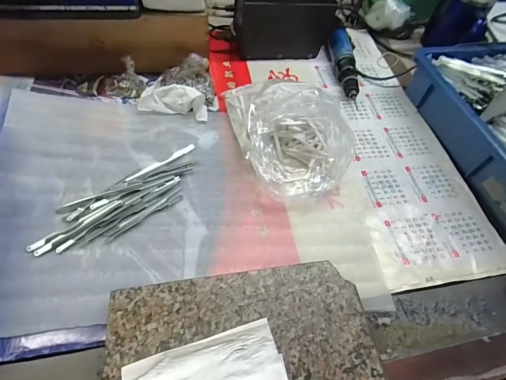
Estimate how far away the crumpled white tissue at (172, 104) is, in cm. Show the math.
Endpoints: (138, 101), (207, 113)
Actual size ≈ 10.5 cm
Size in pixels = sqrt((207 - 138)^2 + (113 - 101)^2) = 70 px
Focal length ≈ 300 px
Depth = focal length * actual size / size in pixels = 300 * 10.5 / 70 = 45.0 cm
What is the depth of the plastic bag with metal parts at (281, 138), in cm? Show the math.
Endpoints: (236, 138), (354, 138)
Actual size ≈ 16.4 cm
Size in pixels = 354 - 236 = 118 px
Depth = focal length * actual size / size in pixels = 300 * 16.4 / 118 = 41.7 cm
